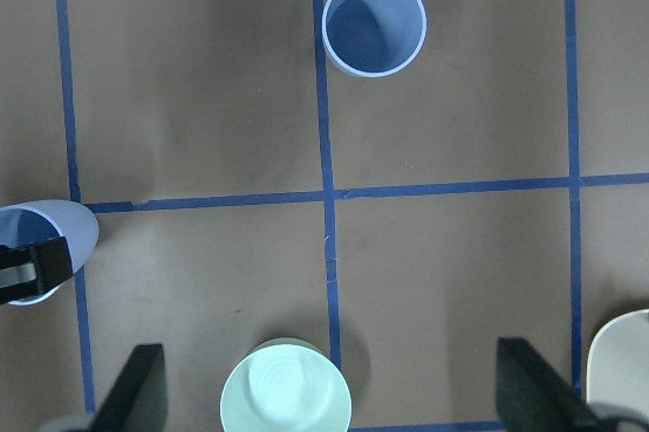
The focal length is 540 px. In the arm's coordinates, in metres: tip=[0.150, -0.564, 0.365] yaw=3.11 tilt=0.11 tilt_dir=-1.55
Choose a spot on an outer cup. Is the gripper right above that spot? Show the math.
Outer cup: at (374, 22)
Where the gripper would land: (303, 216)
Offset right in the picture ≈ 0.069 m
Offset up in the picture ≈ 0.181 m
Picture right, in the arm's axes = (cos(yaw), sin(yaw)) = (cos(3.11), sin(3.11)) = (-1.000, 0.032)
Picture up, in the arm's axes = (-sin(yaw), cos(yaw)) = (-0.032, -1.000)
Move = offset right · picture right + offset up · picture up = 0.069 · (-1.000, 0.032) + 0.181 · (-0.032, -1.000) = (-0.075, -0.179) m
New position = tip + move = (0.150, -0.564) + (-0.075, -0.179) = (0.075, -0.743) m
Length of the move = √((-0.075)² + (-0.179)²) = 0.194 m
Lined up (within 0.02 m)? 0.194 ≥ 0.02, so no
